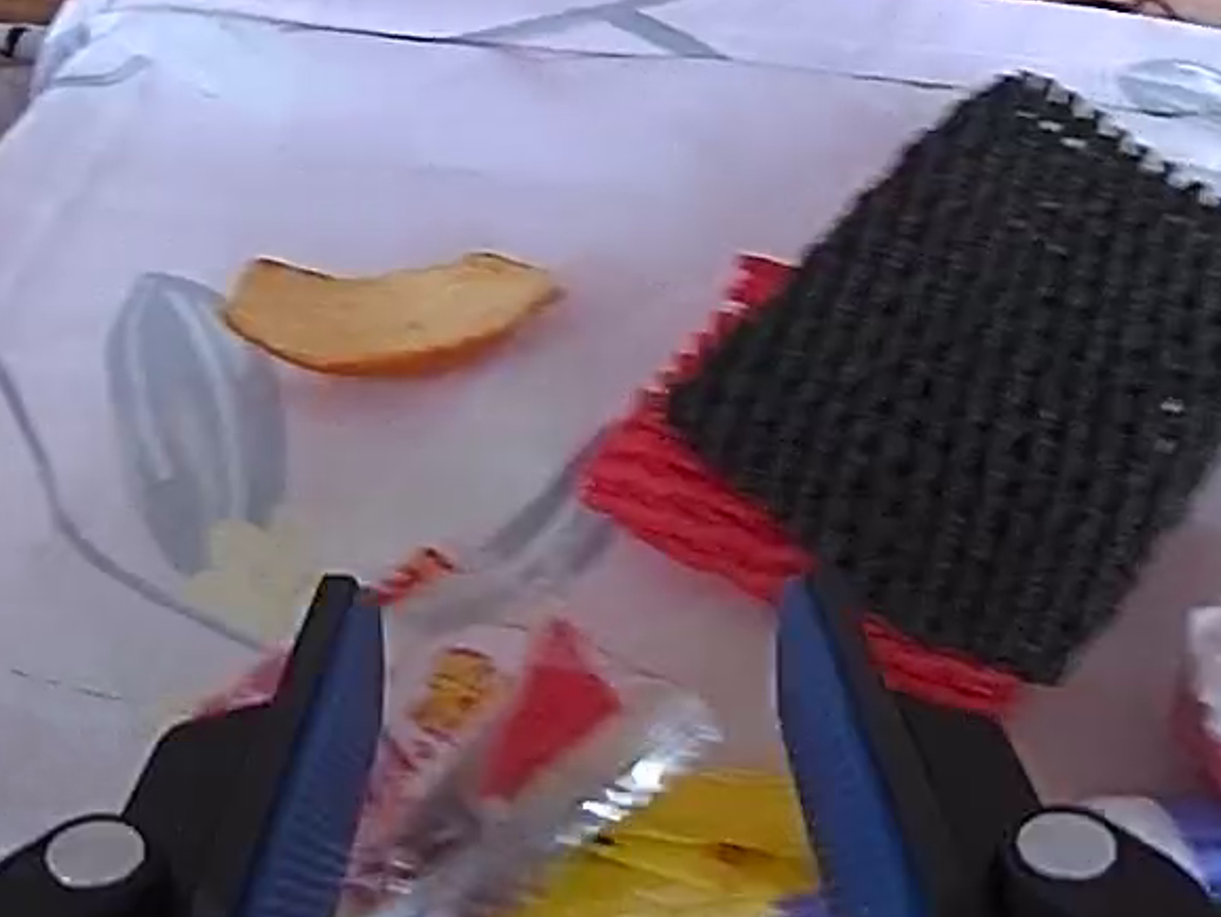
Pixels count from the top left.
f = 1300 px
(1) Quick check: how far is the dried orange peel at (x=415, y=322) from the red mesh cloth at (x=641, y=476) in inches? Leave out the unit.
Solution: 2.7
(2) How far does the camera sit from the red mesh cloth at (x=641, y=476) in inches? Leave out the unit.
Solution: 8.8
